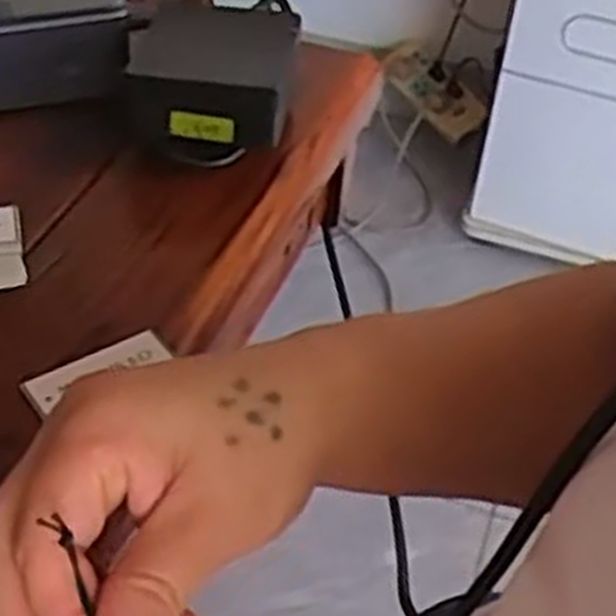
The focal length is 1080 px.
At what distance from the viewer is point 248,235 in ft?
1.565

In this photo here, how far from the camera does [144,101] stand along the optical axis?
1.617 ft

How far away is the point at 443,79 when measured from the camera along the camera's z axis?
5.991 ft

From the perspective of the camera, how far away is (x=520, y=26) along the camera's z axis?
144.0 cm

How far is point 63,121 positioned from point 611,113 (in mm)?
1070

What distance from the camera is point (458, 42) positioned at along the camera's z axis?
1.780m

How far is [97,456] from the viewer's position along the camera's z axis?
0.270 m

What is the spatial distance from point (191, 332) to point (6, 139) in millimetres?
162

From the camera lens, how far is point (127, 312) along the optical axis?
1.409ft

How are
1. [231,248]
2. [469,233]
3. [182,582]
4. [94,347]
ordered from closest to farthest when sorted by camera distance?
1. [182,582]
2. [94,347]
3. [231,248]
4. [469,233]

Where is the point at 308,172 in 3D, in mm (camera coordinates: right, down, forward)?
(0, -66, 524)

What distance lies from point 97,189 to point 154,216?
0.031m

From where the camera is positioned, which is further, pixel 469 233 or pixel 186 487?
pixel 469 233

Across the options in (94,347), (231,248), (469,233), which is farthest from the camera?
(469,233)

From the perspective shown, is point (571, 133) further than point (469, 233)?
No

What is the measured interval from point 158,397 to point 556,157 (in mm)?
1322

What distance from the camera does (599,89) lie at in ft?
4.759

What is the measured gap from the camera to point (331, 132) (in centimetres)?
55.1

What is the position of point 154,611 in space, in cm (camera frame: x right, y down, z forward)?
(-3.8, 7.4, 26.5)

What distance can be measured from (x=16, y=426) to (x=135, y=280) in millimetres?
90

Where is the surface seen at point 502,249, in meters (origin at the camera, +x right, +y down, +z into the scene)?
(0.291, -0.089, 1.686)

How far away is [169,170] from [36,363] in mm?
140

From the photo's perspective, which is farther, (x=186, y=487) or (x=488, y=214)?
(x=488, y=214)
